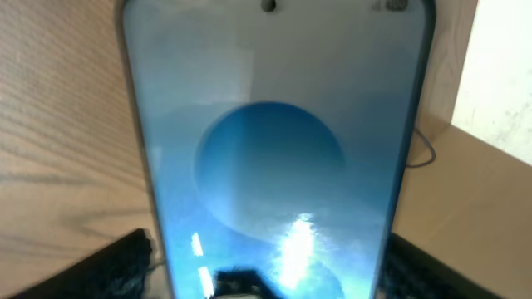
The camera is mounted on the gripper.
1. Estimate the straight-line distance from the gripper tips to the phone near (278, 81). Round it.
About 2 in.
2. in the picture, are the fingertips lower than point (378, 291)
No.
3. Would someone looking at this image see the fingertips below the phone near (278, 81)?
Yes.
